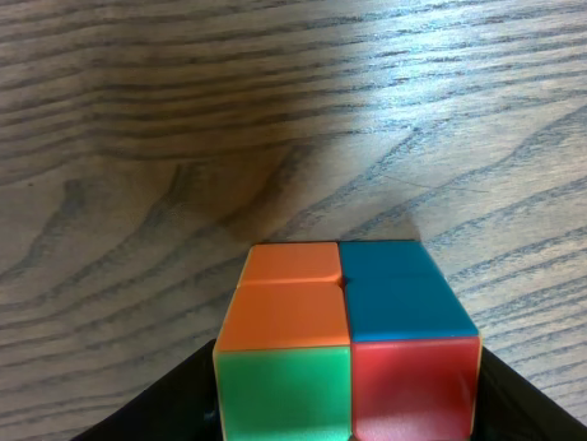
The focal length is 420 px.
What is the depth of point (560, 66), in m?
0.112
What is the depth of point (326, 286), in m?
0.095
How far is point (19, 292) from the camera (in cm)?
12.1
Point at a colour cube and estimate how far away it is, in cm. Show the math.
Position in the image: (343, 363)
Edge pixels: (218, 340), (480, 340)
Span in the image = 480 - 218 = 262 px
Actual span ~ 4.9 cm
Distance from the camera = focal length * actual span / span in the image = 420 * 4.9 / 262 = 7.9 cm
